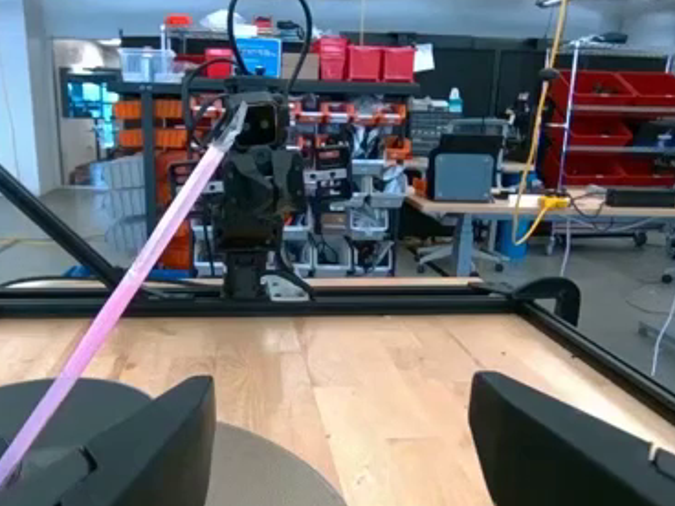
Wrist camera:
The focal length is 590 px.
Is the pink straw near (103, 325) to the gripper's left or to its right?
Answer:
Left
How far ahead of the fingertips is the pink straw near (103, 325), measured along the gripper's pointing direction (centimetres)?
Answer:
10.6 cm
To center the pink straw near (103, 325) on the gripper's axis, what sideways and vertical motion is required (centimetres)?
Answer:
Left: 7.7 cm; down: 3.2 cm
